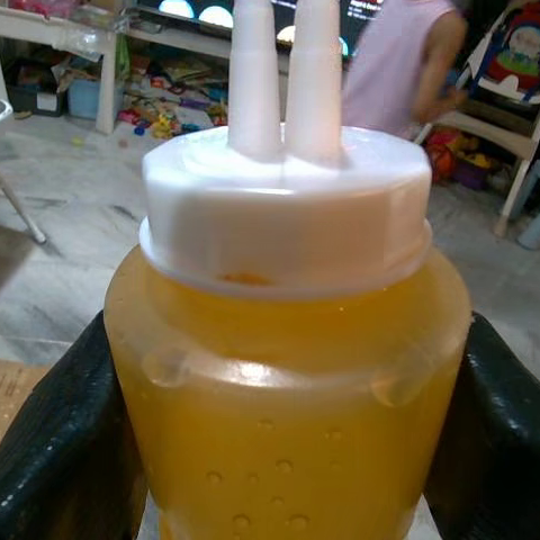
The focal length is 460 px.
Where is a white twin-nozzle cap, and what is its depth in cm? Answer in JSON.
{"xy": [308, 208], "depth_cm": 6.0}
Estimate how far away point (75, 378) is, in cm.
6.1
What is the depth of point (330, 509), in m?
0.06
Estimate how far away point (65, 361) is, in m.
0.07
